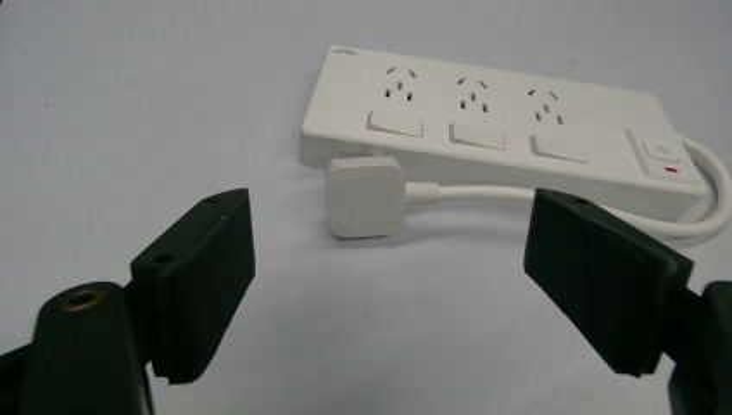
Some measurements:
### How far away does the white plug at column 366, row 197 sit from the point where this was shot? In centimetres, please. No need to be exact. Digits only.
17

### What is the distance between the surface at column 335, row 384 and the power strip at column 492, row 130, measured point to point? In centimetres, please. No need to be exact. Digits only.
15

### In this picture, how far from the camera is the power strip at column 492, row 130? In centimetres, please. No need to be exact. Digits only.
20

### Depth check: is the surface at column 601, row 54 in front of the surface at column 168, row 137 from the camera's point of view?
No.

